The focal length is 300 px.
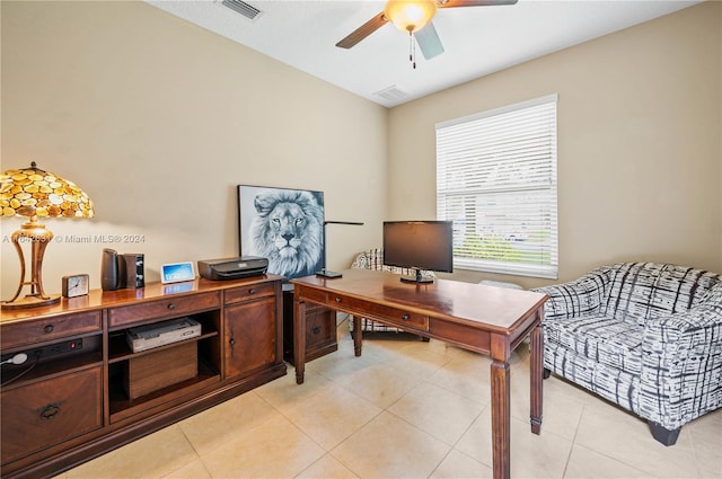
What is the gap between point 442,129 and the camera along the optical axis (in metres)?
3.71

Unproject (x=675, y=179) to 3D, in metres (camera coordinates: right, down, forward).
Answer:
(2.52, -0.48, 2.39)

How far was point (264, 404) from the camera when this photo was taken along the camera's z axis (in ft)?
6.79

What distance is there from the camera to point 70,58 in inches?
75.1

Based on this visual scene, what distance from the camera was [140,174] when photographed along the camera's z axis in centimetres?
218

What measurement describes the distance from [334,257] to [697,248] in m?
3.20

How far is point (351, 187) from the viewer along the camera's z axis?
3754mm

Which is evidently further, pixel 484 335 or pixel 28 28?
pixel 28 28

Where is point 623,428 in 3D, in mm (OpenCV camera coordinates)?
(1562, 1129, 1775)

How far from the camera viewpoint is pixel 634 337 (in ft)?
6.42

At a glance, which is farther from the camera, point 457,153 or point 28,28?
point 457,153

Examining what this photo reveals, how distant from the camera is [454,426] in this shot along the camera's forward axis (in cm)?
183

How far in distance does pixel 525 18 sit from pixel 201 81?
2672mm

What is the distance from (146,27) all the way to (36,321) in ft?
6.91

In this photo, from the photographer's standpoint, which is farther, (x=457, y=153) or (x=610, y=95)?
(x=457, y=153)

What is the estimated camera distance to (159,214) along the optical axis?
2264mm

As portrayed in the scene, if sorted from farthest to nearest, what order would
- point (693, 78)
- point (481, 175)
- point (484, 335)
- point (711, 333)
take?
point (481, 175) > point (693, 78) > point (711, 333) > point (484, 335)

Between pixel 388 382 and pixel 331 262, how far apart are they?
160cm

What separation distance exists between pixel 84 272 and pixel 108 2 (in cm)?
184

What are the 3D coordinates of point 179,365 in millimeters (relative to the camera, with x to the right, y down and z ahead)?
(-1213, 846, 1997)

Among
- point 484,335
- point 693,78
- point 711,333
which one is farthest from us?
point 693,78

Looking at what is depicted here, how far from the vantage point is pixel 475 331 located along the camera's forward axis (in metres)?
1.36

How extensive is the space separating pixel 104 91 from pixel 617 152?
4059 mm
